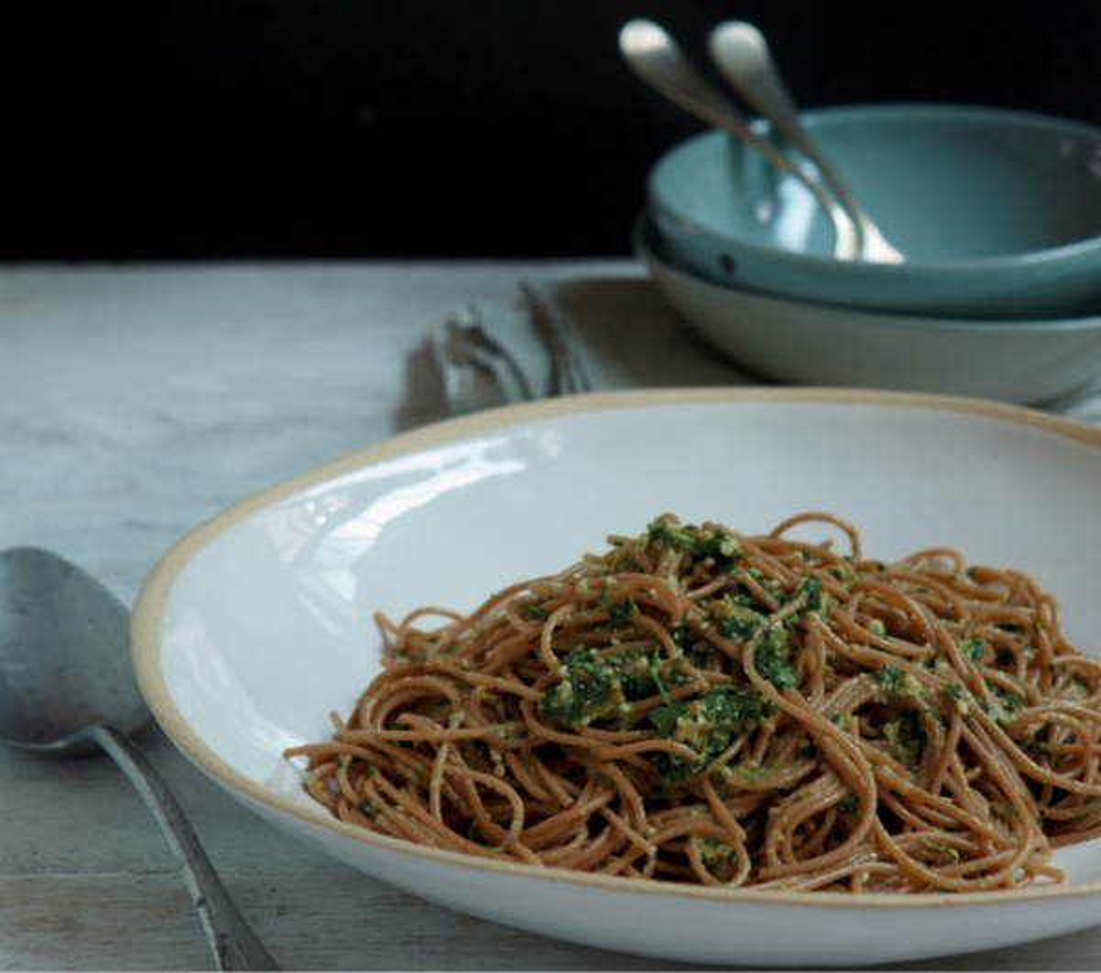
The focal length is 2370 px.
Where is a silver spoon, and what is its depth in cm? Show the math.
Pixel: (718, 112)
Edge pixels: (624, 26), (857, 241)
Size in the image = √((857 − 624)² + (241 − 26)²) = 317 px
Physical size ≈ 13.6 cm
Depth = focal length × physical size / size in the image = 2370 × 13.6 / 317 = 101.7 cm
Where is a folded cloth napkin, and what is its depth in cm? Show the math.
Pixel: (569, 346)
Edge pixels: (433, 349), (753, 379)
Size in the image = √((753 − 433)² + (379 − 349)²) = 321 px
Physical size ≈ 13.6 cm
Depth = focal length × physical size / size in the image = 2370 × 13.6 / 321 = 100.4 cm
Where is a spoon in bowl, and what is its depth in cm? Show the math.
Pixel: (784, 120)
Edge pixels: (720, 24), (889, 261)
Size in the image = √((889 − 720)² + (261 − 24)²) = 291 px
Physical size ≈ 12.8 cm
Depth = focal length × physical size / size in the image = 2370 × 12.8 / 291 = 104.2 cm
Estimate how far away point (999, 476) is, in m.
0.81
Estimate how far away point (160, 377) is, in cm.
103.9
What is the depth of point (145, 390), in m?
1.03
